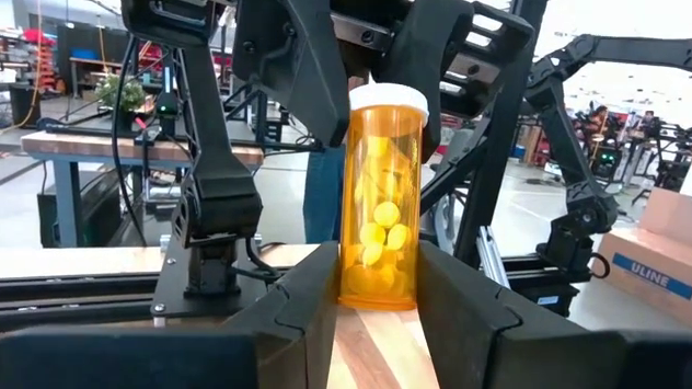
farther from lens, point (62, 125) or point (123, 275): point (62, 125)
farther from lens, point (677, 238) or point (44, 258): point (677, 238)
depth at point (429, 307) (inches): 4
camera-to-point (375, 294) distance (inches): 4
